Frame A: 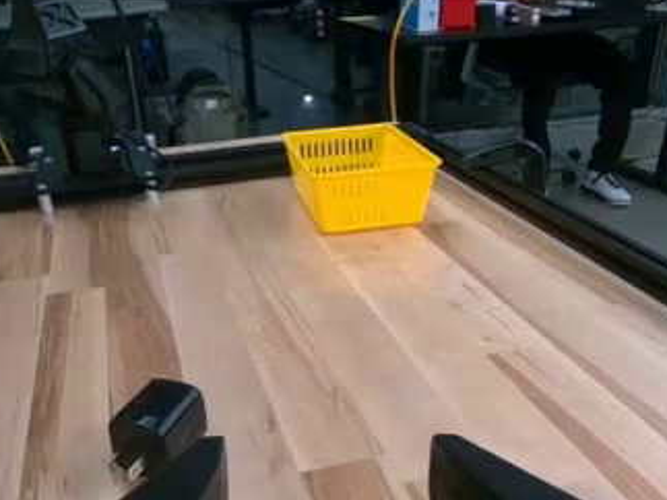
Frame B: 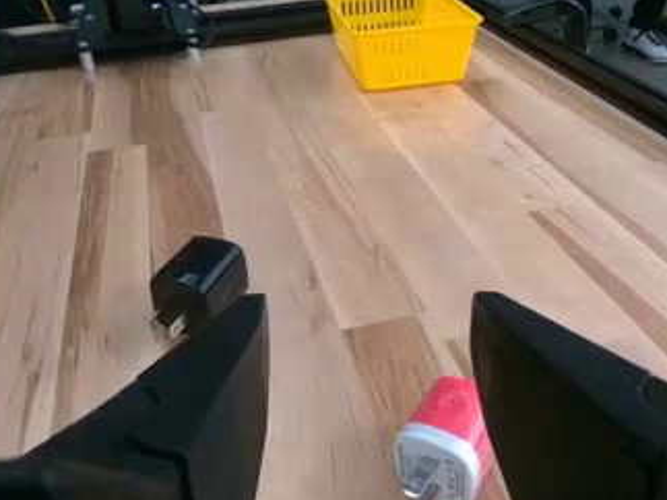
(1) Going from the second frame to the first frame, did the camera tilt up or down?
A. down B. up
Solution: B.
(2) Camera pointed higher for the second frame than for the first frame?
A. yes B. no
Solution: B.
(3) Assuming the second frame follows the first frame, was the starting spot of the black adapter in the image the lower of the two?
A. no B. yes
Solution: B.
